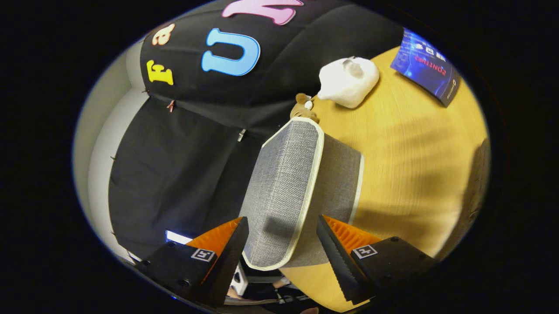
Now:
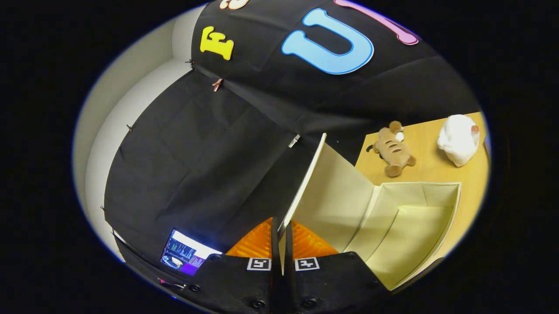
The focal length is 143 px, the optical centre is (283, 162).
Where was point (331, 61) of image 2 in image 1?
[235, 66]
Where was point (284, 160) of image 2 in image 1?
[236, 153]
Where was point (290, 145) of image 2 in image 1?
[239, 140]
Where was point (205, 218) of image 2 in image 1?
[187, 216]
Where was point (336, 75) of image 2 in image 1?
[245, 75]
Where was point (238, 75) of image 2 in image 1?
[184, 94]
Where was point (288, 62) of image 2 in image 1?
[210, 76]
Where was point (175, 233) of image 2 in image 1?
[168, 233]
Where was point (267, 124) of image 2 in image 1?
[216, 127]
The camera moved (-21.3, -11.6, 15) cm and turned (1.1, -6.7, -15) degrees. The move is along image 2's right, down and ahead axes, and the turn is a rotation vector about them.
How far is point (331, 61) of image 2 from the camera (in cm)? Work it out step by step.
In image 1: (235, 66)
Lens distortion: too large to triangulate
Depth by eye ≈ 41.5 cm
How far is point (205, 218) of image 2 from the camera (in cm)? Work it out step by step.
In image 1: (187, 216)
Lens distortion: too large to triangulate
Depth by eye ≈ 75.0 cm
